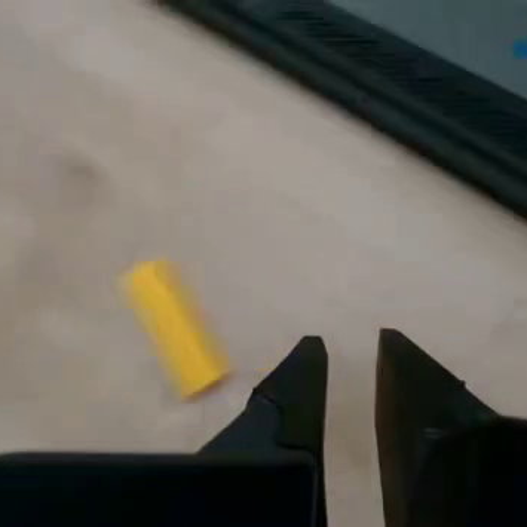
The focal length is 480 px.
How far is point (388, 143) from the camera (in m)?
0.270
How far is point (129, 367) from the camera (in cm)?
25.9
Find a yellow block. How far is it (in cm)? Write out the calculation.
Location: (162, 303)
Opposite edges: (138, 264), (209, 385)
Size in pixels = sqrt((209 - 138)^2 + (385 - 264)^2) = 140 px
Real size ≈ 7.8 cm
Depth = focal length * real size / size in pixels = 480 * 7.8 / 140 = 26.7 cm
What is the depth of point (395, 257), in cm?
25.6
